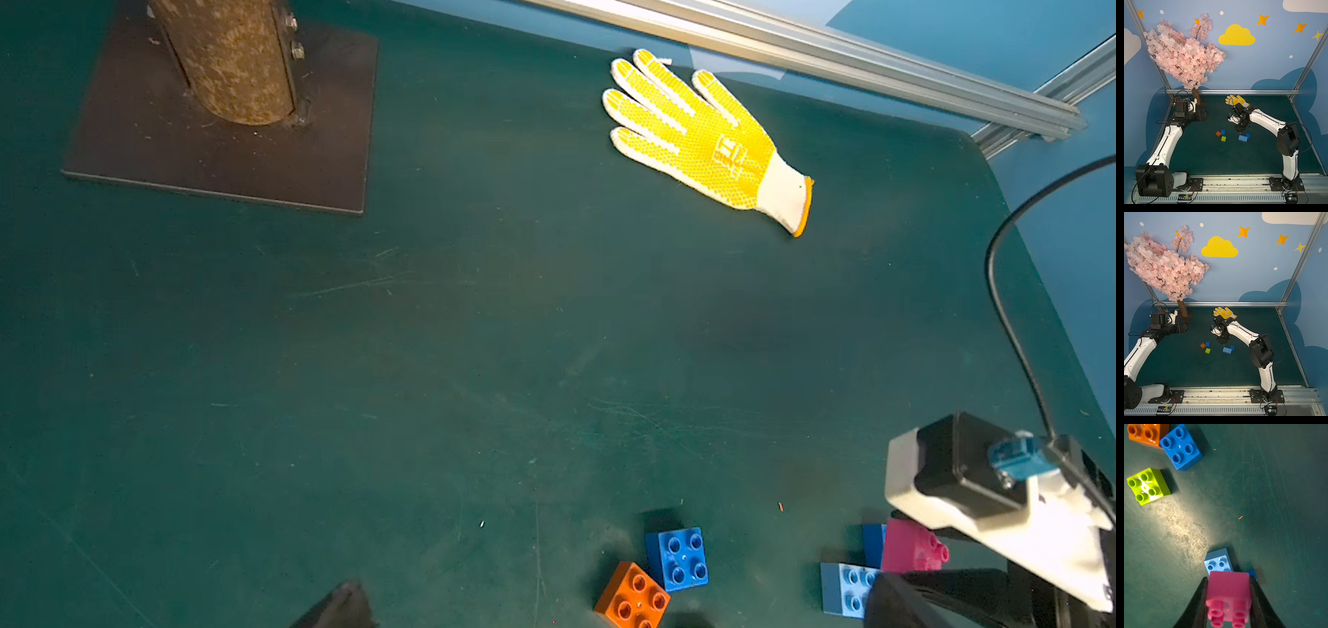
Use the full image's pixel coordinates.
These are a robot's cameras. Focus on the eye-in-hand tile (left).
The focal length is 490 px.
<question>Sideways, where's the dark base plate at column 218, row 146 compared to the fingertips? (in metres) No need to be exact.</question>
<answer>0.24 left</answer>
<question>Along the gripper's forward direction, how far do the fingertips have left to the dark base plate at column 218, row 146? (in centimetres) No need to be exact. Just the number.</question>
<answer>24</answer>
